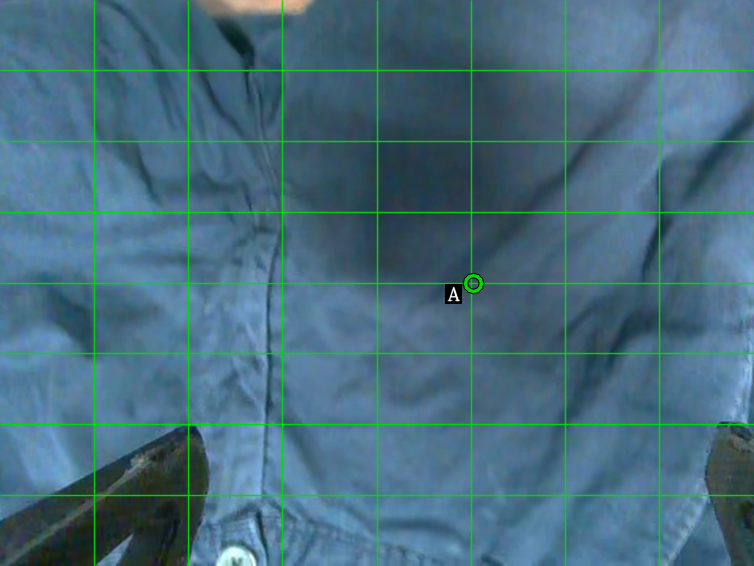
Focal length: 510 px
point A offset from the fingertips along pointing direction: 169 millimeters
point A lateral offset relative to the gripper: 10 millimeters to the right
